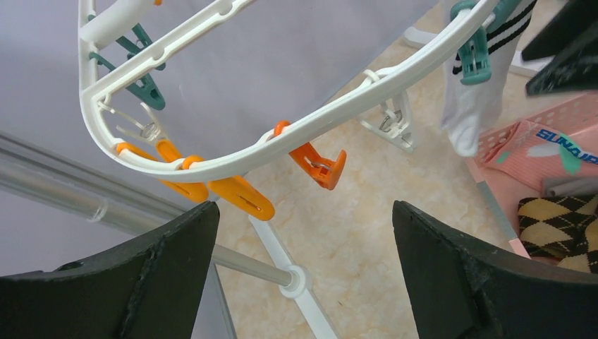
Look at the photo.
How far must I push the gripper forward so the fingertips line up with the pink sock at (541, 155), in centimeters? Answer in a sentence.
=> Projected onto the approach axis, the distance from the fingertips to the pink sock at (541, 155) comes to 20.3 centimeters.
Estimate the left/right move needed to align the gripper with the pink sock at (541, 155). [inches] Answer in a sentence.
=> To line the gripper up with the pink sock at (541, 155), it needs to move 12.9 inches to the right.
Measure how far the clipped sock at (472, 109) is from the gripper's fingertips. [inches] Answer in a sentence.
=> From the end effector fingertips to the clipped sock at (472, 109) it is 9.0 inches.
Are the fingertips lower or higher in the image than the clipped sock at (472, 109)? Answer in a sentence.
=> In the image, the fingertips appear lower than the clipped sock at (472, 109).
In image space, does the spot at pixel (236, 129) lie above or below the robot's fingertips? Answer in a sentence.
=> In the shot, the spot at pixel (236, 129) is above the robot's fingertips.
